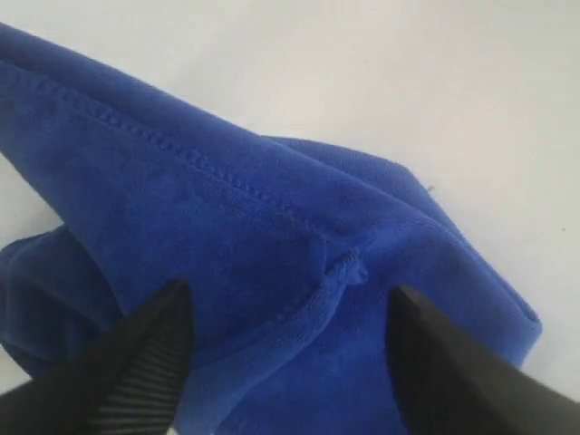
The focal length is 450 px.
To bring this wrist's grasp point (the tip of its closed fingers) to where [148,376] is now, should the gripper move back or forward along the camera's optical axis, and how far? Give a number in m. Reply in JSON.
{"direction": "back", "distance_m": 0.033}

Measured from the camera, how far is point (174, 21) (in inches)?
11.98

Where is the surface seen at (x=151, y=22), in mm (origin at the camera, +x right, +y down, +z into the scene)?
(-94, -122, 310)

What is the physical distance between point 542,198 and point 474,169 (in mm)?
32

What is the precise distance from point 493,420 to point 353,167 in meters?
0.170

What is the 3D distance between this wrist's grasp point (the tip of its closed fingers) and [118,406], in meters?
0.056

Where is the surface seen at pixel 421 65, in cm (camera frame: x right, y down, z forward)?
(7.2, -7.3, 24.4)

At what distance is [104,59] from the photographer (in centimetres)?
31.4

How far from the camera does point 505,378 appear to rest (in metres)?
0.076

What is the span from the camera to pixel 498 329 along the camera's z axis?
0.616 ft

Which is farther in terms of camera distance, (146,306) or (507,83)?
(507,83)

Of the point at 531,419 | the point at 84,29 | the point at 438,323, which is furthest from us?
the point at 84,29

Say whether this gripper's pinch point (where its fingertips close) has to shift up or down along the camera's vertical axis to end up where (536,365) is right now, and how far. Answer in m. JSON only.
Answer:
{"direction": "down", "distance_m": 0.040}

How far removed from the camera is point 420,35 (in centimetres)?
24.9

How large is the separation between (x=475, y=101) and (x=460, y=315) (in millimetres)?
110

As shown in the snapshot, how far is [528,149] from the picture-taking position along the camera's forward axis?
0.218m

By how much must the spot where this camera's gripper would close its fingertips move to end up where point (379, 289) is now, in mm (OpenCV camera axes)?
(41, 8, 79)

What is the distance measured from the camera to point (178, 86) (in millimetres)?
290

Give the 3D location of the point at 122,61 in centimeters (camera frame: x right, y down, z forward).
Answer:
(-11.4, -9.5, 30.9)

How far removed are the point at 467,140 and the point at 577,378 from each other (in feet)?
0.381

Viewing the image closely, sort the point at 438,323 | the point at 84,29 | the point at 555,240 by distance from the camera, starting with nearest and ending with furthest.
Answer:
the point at 438,323 → the point at 555,240 → the point at 84,29

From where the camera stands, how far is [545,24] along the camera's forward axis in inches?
9.09

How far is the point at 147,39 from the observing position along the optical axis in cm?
30.7

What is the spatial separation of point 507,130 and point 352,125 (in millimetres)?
77

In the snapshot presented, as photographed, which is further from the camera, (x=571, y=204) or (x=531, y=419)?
(x=571, y=204)

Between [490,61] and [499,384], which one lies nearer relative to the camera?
[499,384]

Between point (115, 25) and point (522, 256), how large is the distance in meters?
0.295
